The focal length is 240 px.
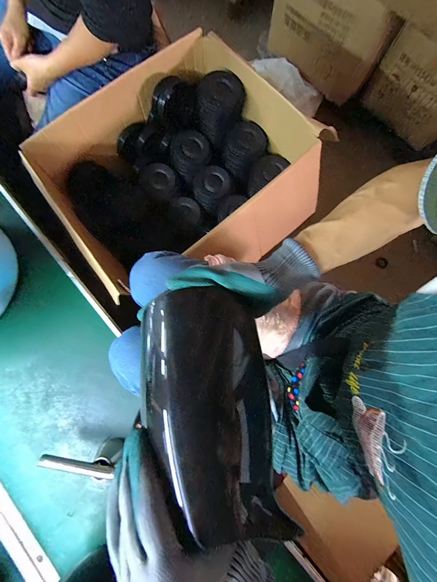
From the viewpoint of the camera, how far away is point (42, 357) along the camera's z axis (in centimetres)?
51.7

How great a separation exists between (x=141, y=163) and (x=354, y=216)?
73.7cm

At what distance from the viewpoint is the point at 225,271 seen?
24.2cm

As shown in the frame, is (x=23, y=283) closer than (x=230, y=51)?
Yes

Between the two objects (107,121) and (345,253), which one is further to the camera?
(107,121)

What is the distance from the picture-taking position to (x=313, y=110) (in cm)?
148.0

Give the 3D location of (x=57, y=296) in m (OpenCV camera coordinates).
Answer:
(-0.389, 0.014, 0.590)

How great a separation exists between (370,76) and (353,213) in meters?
1.538

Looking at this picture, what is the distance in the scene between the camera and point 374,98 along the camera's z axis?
1309mm

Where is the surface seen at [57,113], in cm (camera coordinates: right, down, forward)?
(-43.9, -48.5, 66.7)

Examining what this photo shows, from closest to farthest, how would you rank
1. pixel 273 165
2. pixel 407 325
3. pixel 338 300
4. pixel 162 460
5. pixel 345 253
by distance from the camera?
pixel 162 460, pixel 407 325, pixel 345 253, pixel 338 300, pixel 273 165

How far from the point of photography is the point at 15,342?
518mm

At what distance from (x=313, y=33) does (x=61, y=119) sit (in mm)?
1470

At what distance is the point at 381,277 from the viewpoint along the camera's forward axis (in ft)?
1.752

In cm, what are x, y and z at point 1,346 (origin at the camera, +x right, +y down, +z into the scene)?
(-45.1, 11.4, 50.7)

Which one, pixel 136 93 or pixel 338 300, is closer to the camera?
pixel 338 300

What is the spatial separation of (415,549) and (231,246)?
1.712 feet

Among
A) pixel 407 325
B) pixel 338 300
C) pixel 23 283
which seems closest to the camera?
pixel 407 325

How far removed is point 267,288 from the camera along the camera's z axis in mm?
248

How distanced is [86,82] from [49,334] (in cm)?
68.6

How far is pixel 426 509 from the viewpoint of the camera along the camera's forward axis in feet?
0.619

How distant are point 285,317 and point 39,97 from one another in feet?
3.174

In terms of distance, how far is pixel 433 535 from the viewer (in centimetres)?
18.0
